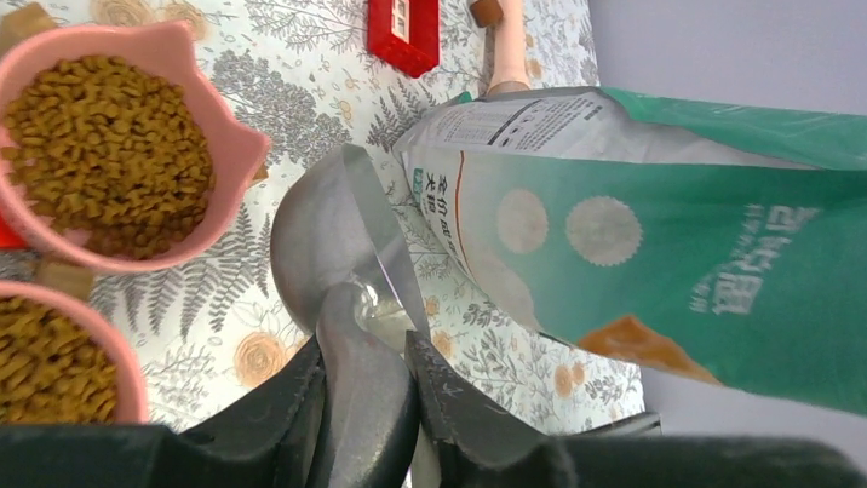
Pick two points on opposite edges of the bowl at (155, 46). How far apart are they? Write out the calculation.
Actual size ~ 12.9 cm
Edge pixels: (118, 27), (130, 273)
Size in the image = sqrt((130 - 118)**2 + (273 - 27)**2) = 246 px
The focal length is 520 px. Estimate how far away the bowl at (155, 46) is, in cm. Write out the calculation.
Depth = focal length * actual size / size in the image = 520 * 12.9 / 246 = 27.3 cm
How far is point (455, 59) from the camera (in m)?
0.573
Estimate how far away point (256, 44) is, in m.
0.394
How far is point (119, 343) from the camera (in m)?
0.246
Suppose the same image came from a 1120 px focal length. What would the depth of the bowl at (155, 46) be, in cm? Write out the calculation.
Depth = focal length * actual size / size in the image = 1120 * 12.9 / 246 = 58.7 cm
